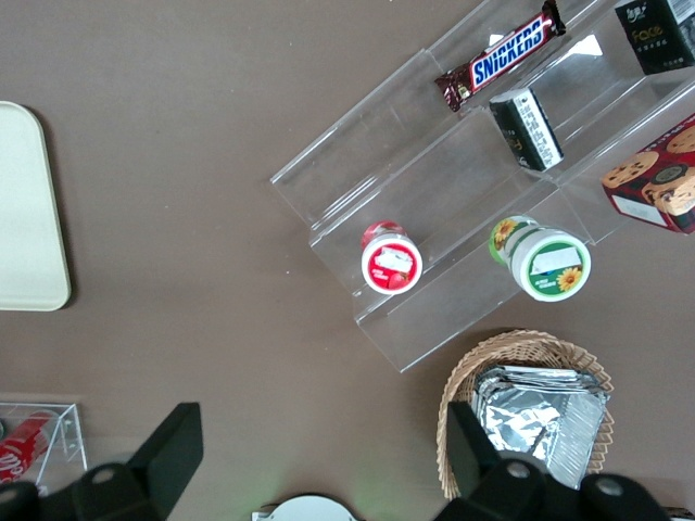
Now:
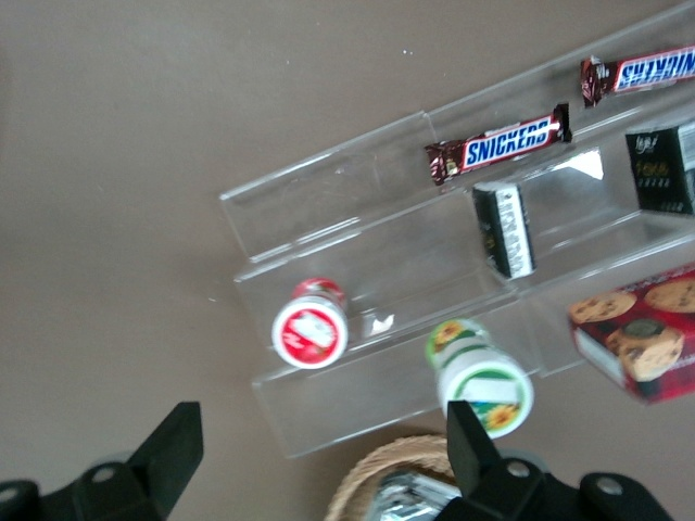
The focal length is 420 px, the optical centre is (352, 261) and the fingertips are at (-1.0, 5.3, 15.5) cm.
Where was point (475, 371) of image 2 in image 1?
[539, 247]
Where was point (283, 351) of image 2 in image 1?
[375, 285]
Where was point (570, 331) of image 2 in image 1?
[608, 197]
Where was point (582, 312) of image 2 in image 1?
[615, 177]
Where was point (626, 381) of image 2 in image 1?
[666, 219]
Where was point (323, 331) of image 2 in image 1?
[402, 259]
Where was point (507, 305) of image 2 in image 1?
[547, 197]
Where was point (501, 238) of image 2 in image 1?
[527, 137]
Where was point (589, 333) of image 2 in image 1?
[625, 194]
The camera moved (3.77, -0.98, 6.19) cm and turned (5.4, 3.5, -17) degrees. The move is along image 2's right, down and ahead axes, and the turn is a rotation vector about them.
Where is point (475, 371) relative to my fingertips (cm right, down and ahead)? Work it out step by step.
In image 1: (539, 247)
Lens distortion: small
Corrected for the turn = (539, 247) rotated by (-5.4, -3.5, 17) degrees = (501, 337)
Parallax in y = 337 - 371 = -34 px
Pixels from centre = 337 - 261 = 76 px
Depth = (focal length × move down - pixels from centre × move ahead) / parallax = (420 × (-0.98) - 76 × 6.19) / (-34) = (-411.6 - 470.44) / (-34) = -882.04 / (-34) = 25.9 cm
Right of the camera ≈ 7.7 cm
Down from the camera ≈ 6.9 cm
Offset = (right, down, depth) - fingertips = (7.7, 6.9, 25.9) - (-1.0, 5.3, 15.5) = (8.7, 1.6, 10.4) cm
Between the fingers? no
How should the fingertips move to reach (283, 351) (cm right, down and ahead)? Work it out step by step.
In image 1: (375, 285)
Lens distortion: small
Corrected for the turn = (375, 285) rotated by (-5.4, -3.5, 17) degrees = (336, 326)
Parallax in x = 336 - 283 = 53 px
Pixels from centre = 336 - 352 = -16 px
Depth = (focal length × move right - pixels from centre × move ahead) / parallax = (420 × 3.77 - (-16) × 6.19) / 53 = (1583.4 - (-99.04)) / 53 = 1682.44 / 53 = 31.7 cm
Right of the camera = (x - centre x) × depth / focal length = (283 - 352) × 31.7 / 420 = -5.2 cm
Down from the camera = (y - centre y) × depth / focal length = (351 - 261) × 31.7 / 420 = 6.8 cm
Offset = (right, down, depth) - fingertips = (-5.2, 6.8, 31.7) - (-1.0, 5.3, 15.5) = (-4.2, 1.5, 16.2) cm
Between the fingers? no
